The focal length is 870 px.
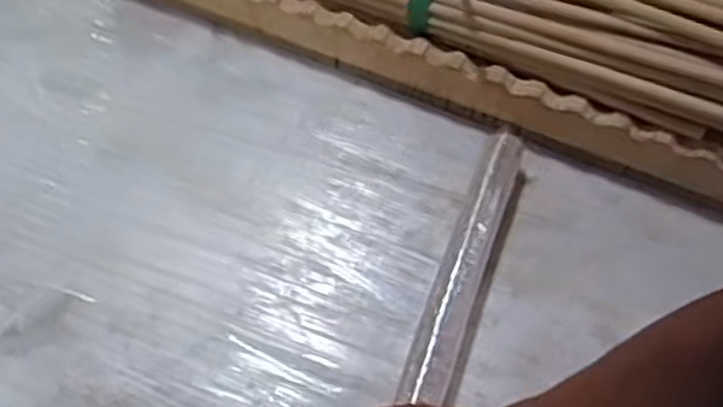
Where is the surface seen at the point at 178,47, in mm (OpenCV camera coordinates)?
(-199, -170, 950)

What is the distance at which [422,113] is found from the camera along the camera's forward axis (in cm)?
90.6

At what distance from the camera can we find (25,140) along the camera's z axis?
0.898 metres

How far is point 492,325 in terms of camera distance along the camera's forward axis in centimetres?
77.9

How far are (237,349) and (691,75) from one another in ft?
1.527

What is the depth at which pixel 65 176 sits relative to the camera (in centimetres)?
87.4

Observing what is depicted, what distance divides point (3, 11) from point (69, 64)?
0.127 meters

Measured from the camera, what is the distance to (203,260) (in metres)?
0.817

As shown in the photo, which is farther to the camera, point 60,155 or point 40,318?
point 60,155

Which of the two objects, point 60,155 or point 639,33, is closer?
point 639,33

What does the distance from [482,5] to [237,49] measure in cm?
27.7

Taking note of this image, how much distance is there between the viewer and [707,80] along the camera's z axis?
0.752 meters

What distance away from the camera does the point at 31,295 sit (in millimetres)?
809

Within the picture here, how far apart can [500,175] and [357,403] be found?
0.857 ft

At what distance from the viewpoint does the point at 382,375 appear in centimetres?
75.6

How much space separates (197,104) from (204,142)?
5.0cm

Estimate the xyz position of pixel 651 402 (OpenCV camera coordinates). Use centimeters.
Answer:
(18.6, 12.8, 55.7)

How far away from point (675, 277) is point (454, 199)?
21.8 centimetres

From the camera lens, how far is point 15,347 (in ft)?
2.573

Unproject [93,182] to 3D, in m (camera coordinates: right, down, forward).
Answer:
(-0.267, -0.021, 0.867)
